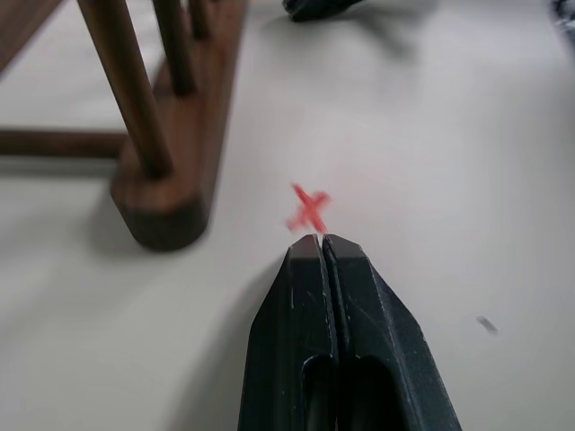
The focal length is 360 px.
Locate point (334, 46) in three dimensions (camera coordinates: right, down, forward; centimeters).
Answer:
(2.4, -8.6, 17.8)

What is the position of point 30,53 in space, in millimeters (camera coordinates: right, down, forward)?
(-115, -74, 157)

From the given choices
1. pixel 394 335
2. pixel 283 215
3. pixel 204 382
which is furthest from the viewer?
pixel 283 215

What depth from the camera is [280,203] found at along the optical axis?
121mm

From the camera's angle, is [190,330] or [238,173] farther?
[238,173]

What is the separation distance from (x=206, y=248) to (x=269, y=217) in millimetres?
23

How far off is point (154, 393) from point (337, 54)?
162mm

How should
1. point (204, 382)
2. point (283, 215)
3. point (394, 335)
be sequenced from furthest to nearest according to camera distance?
point (283, 215) > point (204, 382) > point (394, 335)

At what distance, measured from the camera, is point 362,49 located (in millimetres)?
177

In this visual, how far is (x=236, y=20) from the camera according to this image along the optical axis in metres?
0.171

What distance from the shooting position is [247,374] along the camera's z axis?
5.9 centimetres

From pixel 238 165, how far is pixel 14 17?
129mm

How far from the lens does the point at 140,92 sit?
0.079 metres

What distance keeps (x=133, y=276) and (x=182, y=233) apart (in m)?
0.019

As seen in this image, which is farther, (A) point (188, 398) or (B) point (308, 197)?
(B) point (308, 197)

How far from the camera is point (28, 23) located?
0.528 ft

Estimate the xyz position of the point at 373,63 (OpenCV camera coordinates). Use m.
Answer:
(0.042, -0.075, 0.171)

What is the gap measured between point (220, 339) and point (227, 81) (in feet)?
0.334

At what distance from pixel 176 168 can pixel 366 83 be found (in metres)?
0.102

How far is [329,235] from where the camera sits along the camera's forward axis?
3.89 inches

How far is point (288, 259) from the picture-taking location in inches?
3.19

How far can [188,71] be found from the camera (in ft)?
0.400

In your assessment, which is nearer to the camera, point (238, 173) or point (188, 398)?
point (188, 398)
